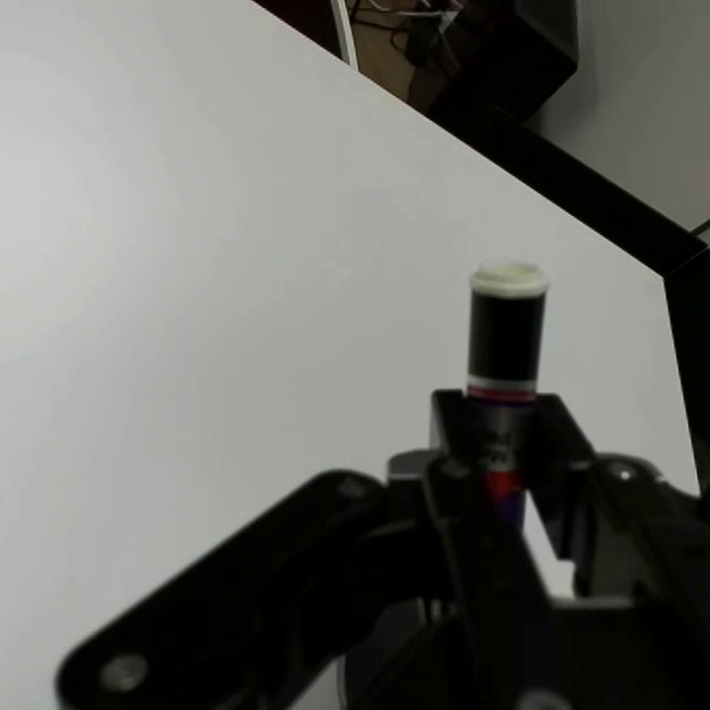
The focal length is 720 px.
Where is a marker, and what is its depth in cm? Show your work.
Location: (509, 284)
Opposite edges: (466, 388), (536, 396)
Size in the image = √((536 - 466)² + (396 - 388)²) = 70 px
Actual size ≈ 1.6 cm
Depth = focal length · actual size / size in the image = 720 · 1.6 / 70 = 16.5 cm
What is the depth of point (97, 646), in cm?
8.7
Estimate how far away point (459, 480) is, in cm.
12.5
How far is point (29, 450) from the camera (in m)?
0.34
